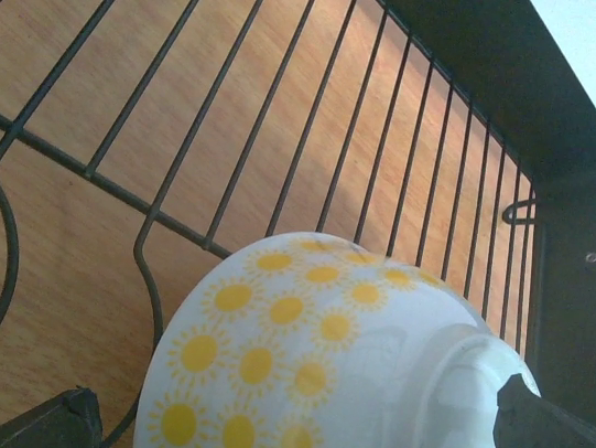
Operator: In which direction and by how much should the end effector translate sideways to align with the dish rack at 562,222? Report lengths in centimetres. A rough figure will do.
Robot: Around 16 centimetres to the right.
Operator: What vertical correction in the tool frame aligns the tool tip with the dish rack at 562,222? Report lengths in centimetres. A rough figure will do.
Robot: You'd move 2 centimetres down.
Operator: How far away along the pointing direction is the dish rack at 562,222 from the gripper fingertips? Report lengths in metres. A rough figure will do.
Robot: About 0.18 metres.
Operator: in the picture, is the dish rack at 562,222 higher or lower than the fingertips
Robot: The dish rack at 562,222 is higher in the picture.
